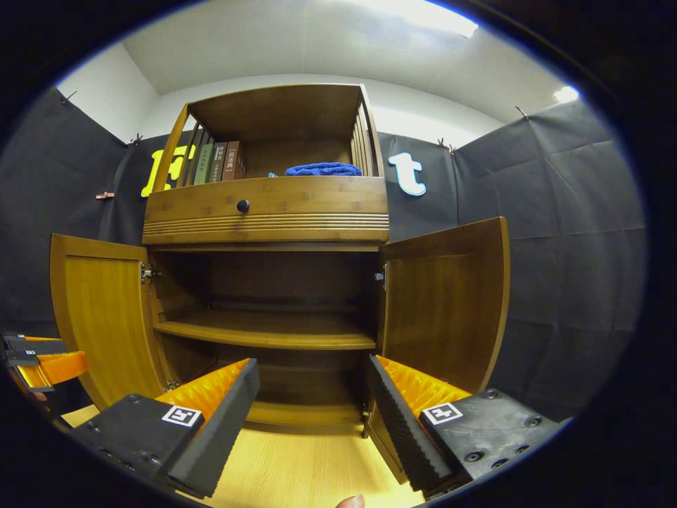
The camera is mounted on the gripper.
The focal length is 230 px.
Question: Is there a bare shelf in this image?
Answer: yes

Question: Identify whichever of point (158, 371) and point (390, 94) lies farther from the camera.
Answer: point (390, 94)

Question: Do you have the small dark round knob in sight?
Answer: yes

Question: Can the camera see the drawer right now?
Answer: yes

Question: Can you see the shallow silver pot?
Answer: no

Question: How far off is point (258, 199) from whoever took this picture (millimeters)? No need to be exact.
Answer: 416

